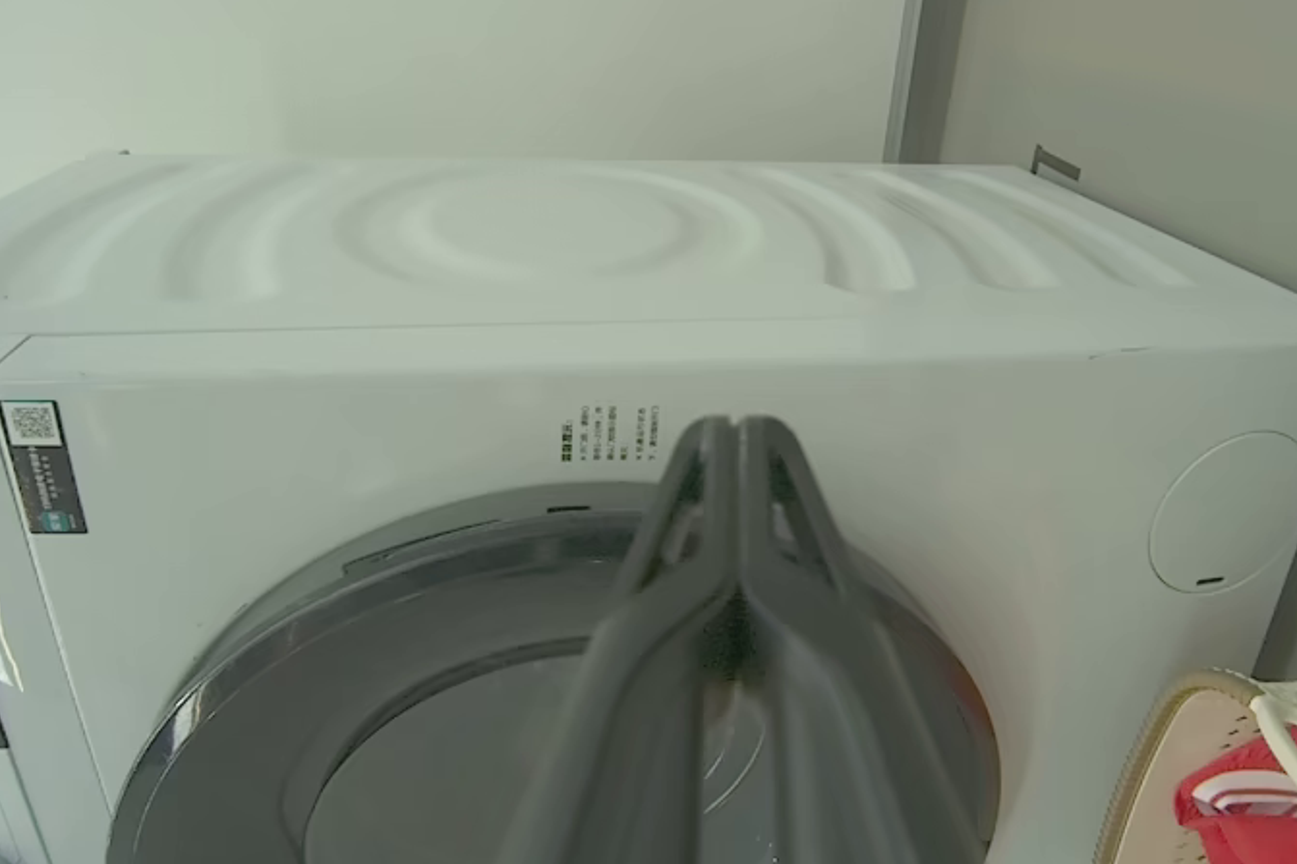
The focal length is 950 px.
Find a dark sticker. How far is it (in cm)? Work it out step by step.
Pixel: (37, 441)
Endpoints: (27, 402), (57, 532)
Size in the image = sqrt((57 - 27)^2 + (532 - 402)^2) = 133 px
Physical size ≈ 5.7 cm
Depth = focal length * physical size / size in the image = 950 * 5.7 / 133 = 40.7 cm
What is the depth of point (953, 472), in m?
0.46
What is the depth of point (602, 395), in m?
0.42
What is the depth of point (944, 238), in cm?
57.8
